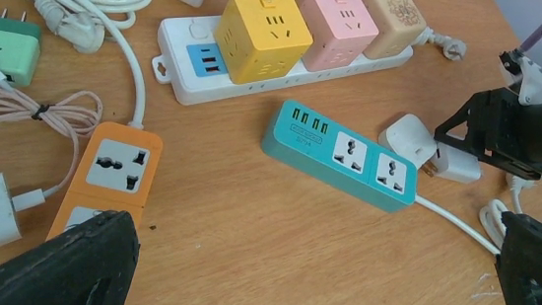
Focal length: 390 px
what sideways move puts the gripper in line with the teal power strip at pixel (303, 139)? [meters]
Left by 0.013 meters.
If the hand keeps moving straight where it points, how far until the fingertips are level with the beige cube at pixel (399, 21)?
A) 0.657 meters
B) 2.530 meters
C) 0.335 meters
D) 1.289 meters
C
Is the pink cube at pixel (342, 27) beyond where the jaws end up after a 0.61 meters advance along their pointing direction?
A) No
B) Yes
A
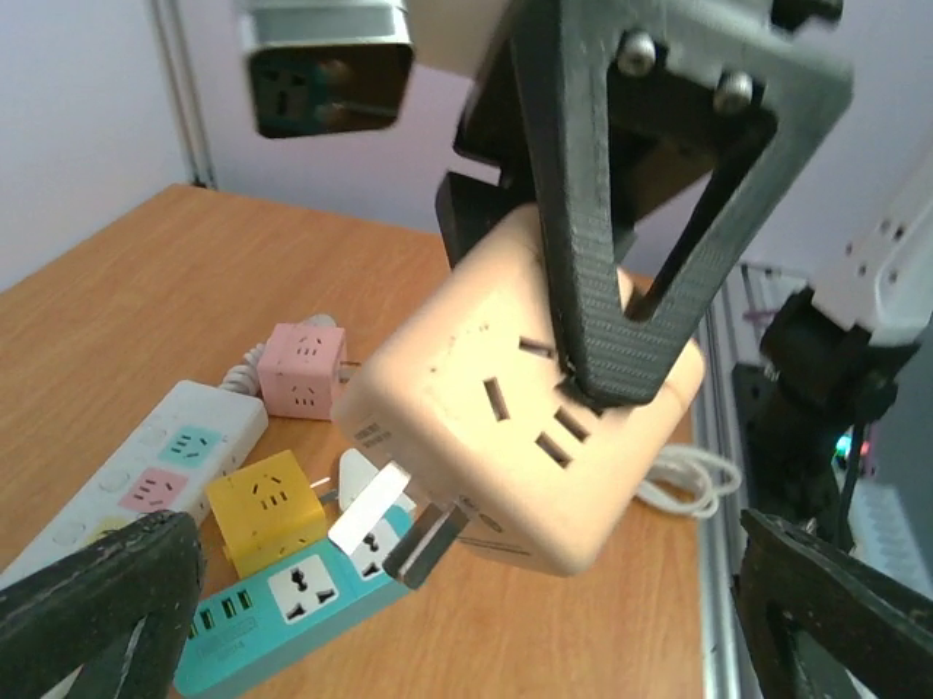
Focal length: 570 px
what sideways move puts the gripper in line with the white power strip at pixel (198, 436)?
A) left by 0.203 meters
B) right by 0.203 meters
A
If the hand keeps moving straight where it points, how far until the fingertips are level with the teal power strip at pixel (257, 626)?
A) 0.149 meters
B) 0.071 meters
A
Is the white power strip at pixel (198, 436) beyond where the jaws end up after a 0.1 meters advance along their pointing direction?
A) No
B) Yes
B
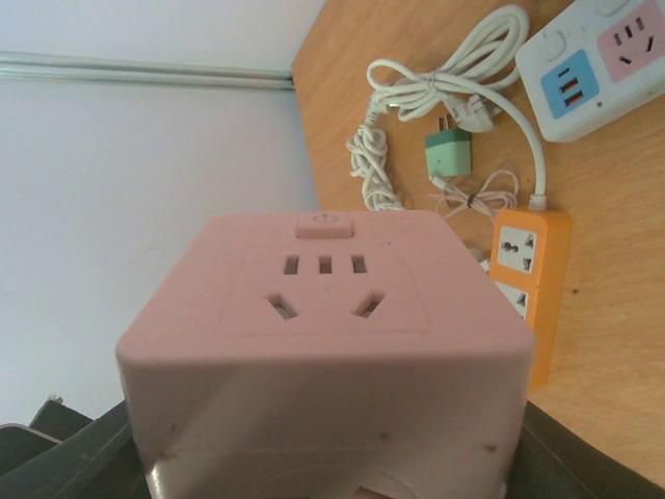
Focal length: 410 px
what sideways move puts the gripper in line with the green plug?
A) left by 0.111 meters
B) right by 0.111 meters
B
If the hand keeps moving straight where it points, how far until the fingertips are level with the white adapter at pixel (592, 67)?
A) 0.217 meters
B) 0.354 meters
A
